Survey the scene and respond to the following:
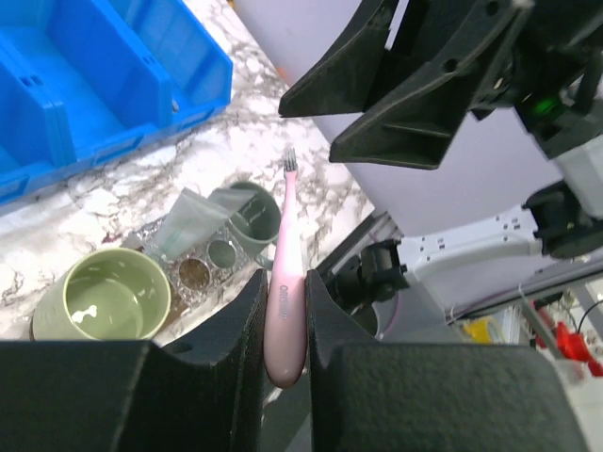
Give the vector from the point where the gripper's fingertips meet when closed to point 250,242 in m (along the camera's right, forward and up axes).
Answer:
(-0.060, 0.302, 0.004)

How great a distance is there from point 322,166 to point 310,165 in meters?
0.040

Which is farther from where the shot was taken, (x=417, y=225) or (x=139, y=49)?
(x=417, y=225)

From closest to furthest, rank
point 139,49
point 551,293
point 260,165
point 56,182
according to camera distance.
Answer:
point 56,182 < point 139,49 < point 260,165 < point 551,293

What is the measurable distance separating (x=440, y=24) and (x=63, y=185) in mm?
441

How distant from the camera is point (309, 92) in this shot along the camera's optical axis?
250mm

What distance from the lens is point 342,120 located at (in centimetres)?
88.6

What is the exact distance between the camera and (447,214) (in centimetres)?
84.6

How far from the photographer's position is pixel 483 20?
0.630 feet

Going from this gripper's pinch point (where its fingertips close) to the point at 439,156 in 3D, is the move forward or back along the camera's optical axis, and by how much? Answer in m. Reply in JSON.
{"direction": "forward", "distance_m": 0.088}

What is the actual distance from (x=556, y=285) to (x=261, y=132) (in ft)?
2.229

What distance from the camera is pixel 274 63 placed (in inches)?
36.14

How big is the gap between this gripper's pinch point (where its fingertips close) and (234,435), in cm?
8.1

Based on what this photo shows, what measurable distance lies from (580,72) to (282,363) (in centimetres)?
31.4

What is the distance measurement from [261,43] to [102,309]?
2.533 feet

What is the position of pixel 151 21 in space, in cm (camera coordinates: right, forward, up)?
(-25.5, 60.8, 34.9)

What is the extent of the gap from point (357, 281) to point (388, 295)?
6.2cm

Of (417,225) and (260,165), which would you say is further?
(417,225)

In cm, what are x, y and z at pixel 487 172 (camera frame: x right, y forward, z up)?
(38.2, 76.6, 12.1)

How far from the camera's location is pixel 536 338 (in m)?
1.284

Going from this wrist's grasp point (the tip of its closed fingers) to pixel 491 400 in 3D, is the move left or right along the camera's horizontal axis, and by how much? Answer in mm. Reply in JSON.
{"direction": "right", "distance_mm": 23}

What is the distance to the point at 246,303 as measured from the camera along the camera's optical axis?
105mm

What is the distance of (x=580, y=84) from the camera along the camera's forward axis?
0.931ft

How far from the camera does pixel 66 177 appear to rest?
0.450 meters

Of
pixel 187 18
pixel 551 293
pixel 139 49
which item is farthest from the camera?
pixel 551 293

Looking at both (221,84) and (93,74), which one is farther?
(221,84)

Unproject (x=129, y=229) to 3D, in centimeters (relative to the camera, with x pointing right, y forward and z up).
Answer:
(-22.7, 47.6, 0.2)
